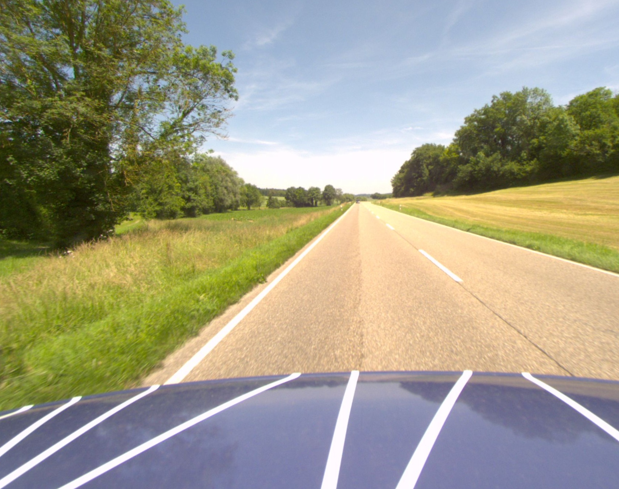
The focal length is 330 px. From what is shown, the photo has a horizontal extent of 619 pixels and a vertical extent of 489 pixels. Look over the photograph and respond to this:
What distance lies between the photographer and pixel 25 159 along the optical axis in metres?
19.8

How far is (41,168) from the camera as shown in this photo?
1753 cm

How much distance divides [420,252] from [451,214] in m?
28.7

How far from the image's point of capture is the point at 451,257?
959 cm

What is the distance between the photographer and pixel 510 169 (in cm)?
7123

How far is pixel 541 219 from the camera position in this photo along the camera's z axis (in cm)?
2416

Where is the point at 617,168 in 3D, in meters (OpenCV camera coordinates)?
(54.80, -13.02, 50.60)

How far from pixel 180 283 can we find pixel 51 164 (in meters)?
14.3

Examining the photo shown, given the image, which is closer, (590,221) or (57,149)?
(57,149)

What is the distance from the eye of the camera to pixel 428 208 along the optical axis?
151 feet

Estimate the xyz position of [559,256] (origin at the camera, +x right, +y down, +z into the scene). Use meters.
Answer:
(7.24, 0.39, 8.75)

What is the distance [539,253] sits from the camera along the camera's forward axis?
379 inches

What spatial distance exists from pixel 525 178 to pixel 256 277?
82.4 metres

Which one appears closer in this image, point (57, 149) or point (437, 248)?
point (437, 248)

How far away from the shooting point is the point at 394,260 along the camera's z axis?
9.31 metres

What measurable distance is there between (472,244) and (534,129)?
78496mm

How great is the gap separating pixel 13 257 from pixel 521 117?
86.7m

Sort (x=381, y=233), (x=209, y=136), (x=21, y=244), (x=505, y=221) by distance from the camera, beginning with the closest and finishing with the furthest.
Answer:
(x=381, y=233) → (x=505, y=221) → (x=21, y=244) → (x=209, y=136)

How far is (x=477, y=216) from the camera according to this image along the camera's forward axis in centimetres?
3072

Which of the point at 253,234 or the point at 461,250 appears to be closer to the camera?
the point at 461,250

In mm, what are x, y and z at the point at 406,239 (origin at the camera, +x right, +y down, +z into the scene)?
(4354, -239, 14180)

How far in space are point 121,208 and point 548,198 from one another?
41330mm

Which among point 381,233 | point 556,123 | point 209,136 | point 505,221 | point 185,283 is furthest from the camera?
point 556,123
